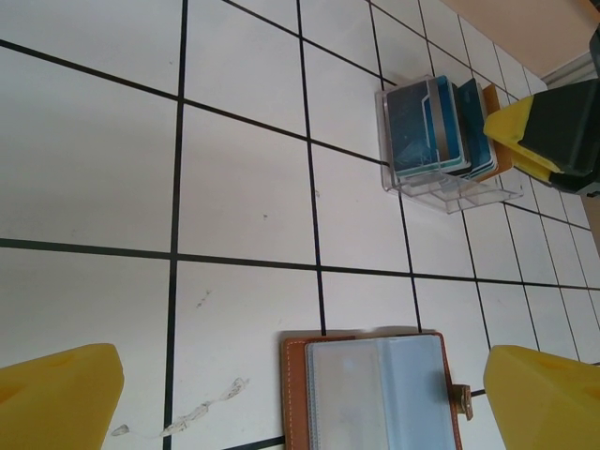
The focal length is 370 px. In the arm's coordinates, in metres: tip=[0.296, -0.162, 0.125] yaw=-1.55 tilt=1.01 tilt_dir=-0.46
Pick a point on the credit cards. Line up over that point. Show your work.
Credit cards: pixel (436, 130)
Going straight down, the gripper lands at: (161, 368)
Error right in the image ≈ 0.181 m
Error up in the image ≈ 0.186 m
Image right, in the arm's axes = (cos(yaw), sin(yaw)) = (cos(-1.55), sin(-1.55)) = (0.021, -1.000)
Image up, in the arm's axes = (-sin(yaw), cos(yaw)) = (1.000, 0.021)
Move = error right × image right + error up × image up = 0.181 × (0.021, -1.000) + 0.186 × (1.000, 0.021) = (0.190, -0.177) m
Goal = tip + move = (0.296, -0.162) + (0.190, -0.177) = (0.486, -0.339) m
Distance to move = √(0.190² + (-0.177)²) = 0.260 m
Lined up before moving (within 0.02 m)? 0.260 ≥ 0.02, so no
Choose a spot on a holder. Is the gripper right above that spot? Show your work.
Holder: pixel (309, 384)
Going straight down, the gripper lands at: (161, 368)
Error right in the image ≈ 0.083 m
Error up in the image ≈ -0.008 m
Image right, in the arm's axes = (cos(yaw), sin(yaw)) = (cos(-1.55), sin(-1.55)) = (0.021, -1.000)
Image up, in the arm's axes = (-sin(yaw), cos(yaw)) = (1.000, 0.021)
Move = error right × image right + error up × image up = 0.083 × (0.021, -1.000) + (-0.008) × (1.000, 0.021) = (-0.006, -0.083) m
Goal = tip + move = (0.296, -0.162) + (-0.006, -0.083) = (0.290, -0.245) m
Distance to move = √((-0.006)² + (-0.083)²) = 0.083 m
Lined up (within 0.02 m)? 0.083 ≥ 0.02, so no
